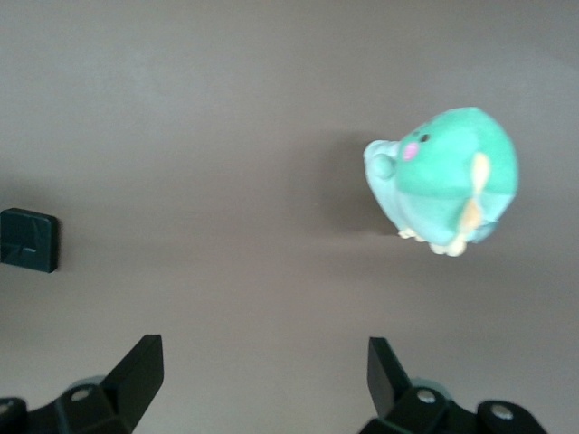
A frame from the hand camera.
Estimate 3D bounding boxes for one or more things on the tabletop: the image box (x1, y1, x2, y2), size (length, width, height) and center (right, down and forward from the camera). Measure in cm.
1. teal plush toy: [364, 108, 517, 256]; [11.8, 10.6, 18.2]; [14.5, -4.6, 37.3] cm

